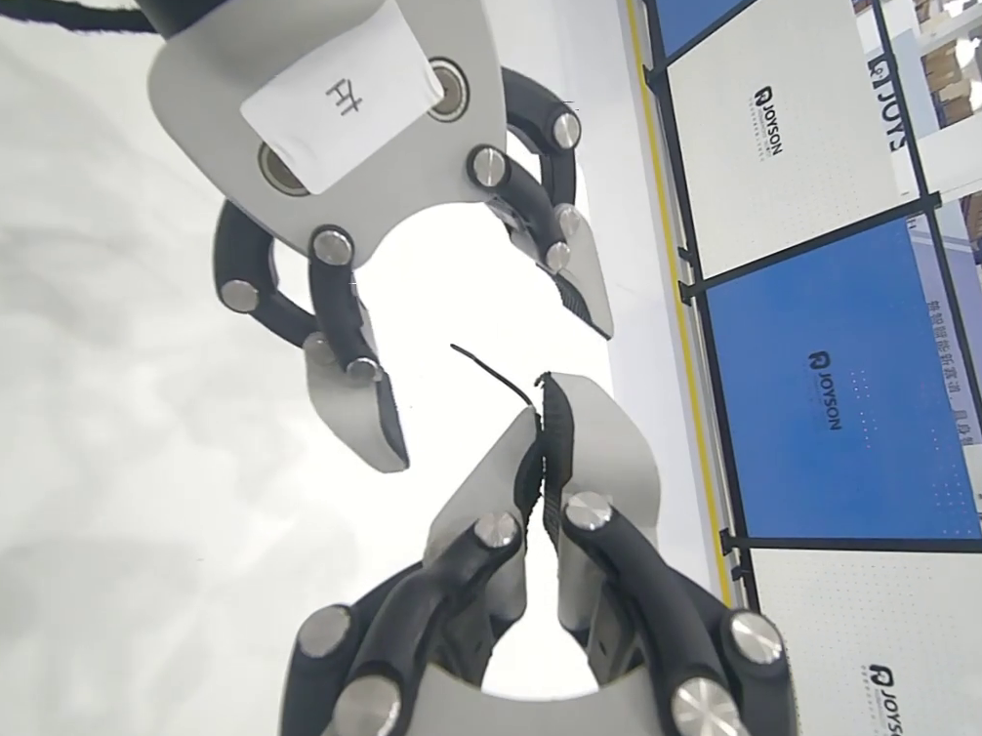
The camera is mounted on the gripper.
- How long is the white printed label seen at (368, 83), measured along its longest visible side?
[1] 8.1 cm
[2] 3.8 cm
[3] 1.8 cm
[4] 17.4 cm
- [2]
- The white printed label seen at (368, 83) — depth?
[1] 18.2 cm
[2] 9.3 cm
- [2]
